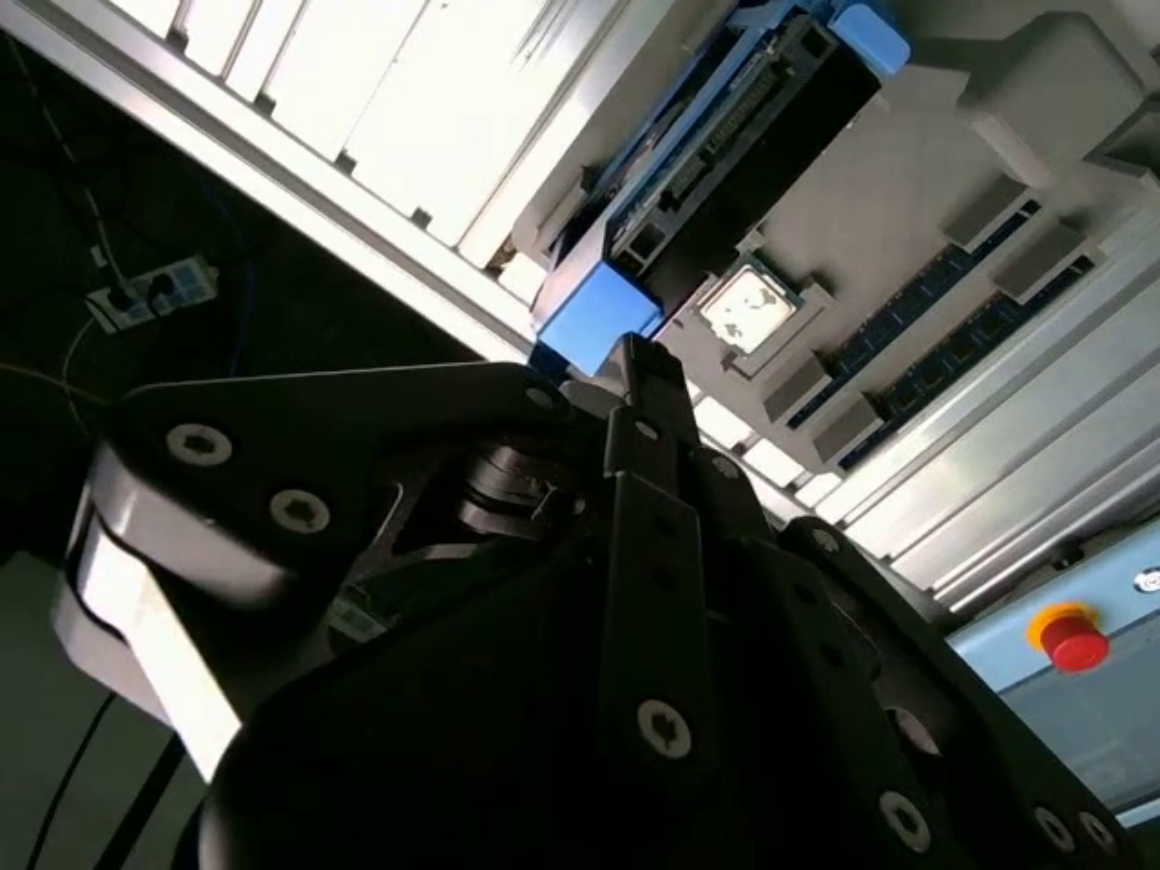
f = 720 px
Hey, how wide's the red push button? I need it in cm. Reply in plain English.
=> To fit around the red push button, the fingers should spread 2.8 cm.
